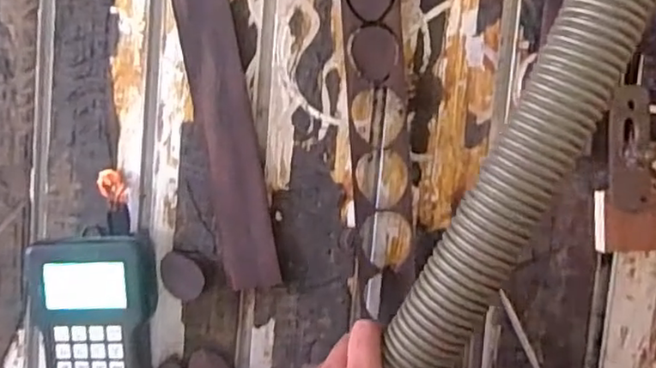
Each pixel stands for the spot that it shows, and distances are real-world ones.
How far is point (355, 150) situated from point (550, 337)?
0.752ft

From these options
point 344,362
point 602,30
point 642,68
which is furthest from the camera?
point 642,68

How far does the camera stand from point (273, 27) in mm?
536

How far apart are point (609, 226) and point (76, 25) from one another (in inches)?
18.96

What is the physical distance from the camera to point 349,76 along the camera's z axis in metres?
0.529

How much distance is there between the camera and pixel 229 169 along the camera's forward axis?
21.18 inches

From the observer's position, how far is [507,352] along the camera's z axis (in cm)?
55.5

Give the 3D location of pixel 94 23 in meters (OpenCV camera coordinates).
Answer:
(-0.208, -0.142, 0.541)

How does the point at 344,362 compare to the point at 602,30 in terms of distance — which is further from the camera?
the point at 344,362

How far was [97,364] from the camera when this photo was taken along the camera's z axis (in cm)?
54.7

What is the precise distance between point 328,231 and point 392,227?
56 mm

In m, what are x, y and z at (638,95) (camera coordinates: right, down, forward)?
(0.248, -0.072, 0.519)

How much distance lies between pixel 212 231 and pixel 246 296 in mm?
67

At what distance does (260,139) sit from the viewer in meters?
0.550

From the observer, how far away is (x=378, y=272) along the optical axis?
1.808ft

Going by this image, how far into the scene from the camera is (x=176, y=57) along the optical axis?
53.9cm

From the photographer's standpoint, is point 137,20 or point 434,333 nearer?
point 434,333

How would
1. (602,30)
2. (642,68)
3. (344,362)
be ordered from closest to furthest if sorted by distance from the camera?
1. (602,30)
2. (344,362)
3. (642,68)

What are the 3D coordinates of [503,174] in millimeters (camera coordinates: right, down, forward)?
(94, -5, 344)

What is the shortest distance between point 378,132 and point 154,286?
241 millimetres

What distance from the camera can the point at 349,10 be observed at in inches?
20.42

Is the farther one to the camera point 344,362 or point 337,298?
point 337,298
